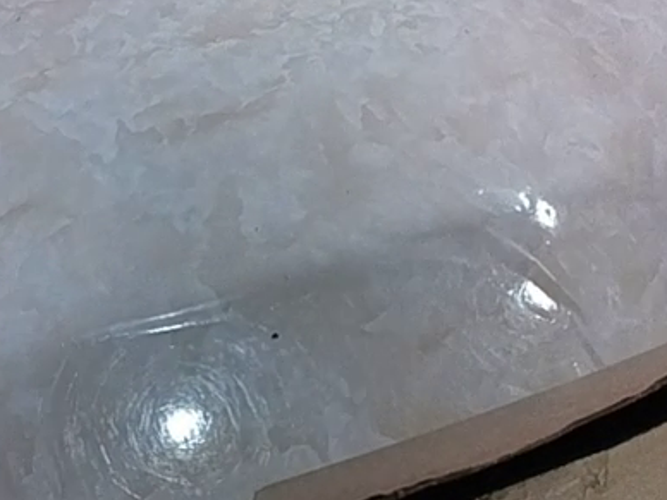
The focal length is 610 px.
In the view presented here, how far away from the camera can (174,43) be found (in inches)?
11.03

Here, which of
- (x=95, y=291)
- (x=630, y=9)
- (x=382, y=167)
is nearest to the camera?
(x=95, y=291)

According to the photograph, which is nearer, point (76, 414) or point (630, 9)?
point (76, 414)

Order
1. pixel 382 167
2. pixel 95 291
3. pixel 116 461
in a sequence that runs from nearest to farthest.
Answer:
pixel 116 461 → pixel 95 291 → pixel 382 167

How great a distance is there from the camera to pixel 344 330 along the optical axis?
228 millimetres

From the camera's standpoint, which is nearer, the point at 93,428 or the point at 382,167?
the point at 93,428

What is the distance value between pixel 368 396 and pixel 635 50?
25.4 centimetres

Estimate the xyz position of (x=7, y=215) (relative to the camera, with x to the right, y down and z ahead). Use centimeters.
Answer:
(-13.9, -1.6, 23.4)

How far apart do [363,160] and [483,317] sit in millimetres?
83

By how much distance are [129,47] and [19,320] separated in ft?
0.475

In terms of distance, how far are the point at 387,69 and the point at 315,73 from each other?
35 millimetres

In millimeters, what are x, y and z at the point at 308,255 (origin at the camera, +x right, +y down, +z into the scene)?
(-10, 2, 240)

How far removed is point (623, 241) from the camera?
0.258 meters

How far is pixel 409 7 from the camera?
0.999ft

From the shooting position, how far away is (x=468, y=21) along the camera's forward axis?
0.999ft

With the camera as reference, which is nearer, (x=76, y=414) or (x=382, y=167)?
(x=76, y=414)

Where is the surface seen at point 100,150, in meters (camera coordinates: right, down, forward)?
(-0.101, -0.045, 0.252)

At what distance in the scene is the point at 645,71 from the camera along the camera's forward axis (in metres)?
0.307

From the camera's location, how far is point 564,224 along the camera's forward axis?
25.8cm

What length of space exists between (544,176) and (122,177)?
18.7 centimetres

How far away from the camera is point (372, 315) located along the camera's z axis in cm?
23.2

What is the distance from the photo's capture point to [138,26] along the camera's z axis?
0.931ft

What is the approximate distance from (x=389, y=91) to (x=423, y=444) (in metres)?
0.158
